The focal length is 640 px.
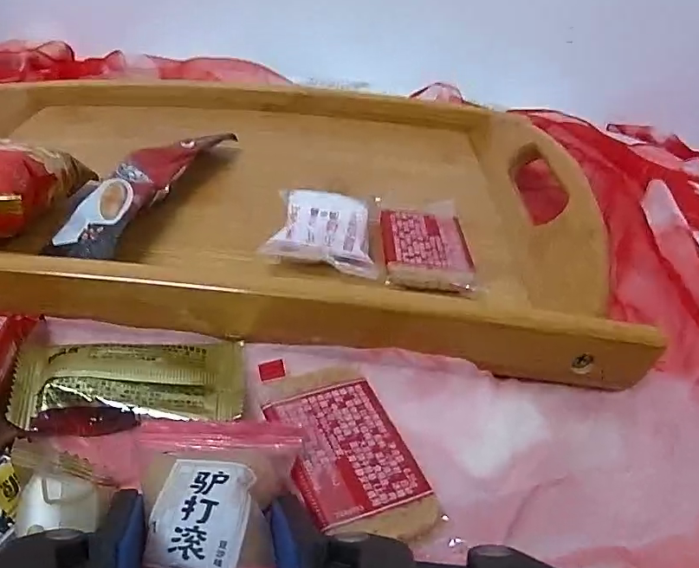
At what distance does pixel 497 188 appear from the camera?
348mm

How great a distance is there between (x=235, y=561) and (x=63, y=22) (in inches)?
27.47

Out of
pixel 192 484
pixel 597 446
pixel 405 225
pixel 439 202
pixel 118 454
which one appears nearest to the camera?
pixel 192 484

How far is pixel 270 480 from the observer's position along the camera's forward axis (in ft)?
0.472

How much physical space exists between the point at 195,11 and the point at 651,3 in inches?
19.13

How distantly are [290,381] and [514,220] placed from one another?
0.157m

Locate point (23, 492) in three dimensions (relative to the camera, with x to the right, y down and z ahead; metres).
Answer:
(-0.085, 0.055, 0.148)

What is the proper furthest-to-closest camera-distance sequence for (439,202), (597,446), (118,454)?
(439,202), (597,446), (118,454)

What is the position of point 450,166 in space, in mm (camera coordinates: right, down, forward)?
(61, -69, 378)

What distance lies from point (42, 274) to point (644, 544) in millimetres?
220

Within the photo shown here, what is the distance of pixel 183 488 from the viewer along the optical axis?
13.6 centimetres

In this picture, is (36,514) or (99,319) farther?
(99,319)

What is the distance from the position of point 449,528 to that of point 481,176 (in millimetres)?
243

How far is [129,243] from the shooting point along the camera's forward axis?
10.33 inches

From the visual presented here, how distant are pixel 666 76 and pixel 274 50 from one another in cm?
42.8

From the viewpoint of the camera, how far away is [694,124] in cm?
64.2

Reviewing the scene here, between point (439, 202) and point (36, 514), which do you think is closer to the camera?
point (36, 514)

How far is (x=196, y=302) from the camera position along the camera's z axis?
0.214 meters

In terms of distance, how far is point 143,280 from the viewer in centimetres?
21.1

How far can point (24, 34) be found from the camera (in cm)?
65.2

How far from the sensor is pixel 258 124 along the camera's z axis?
0.406 metres

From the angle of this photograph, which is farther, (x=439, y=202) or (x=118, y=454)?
(x=439, y=202)

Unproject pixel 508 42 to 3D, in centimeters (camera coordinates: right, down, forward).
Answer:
(17.3, -25.0, 63.1)
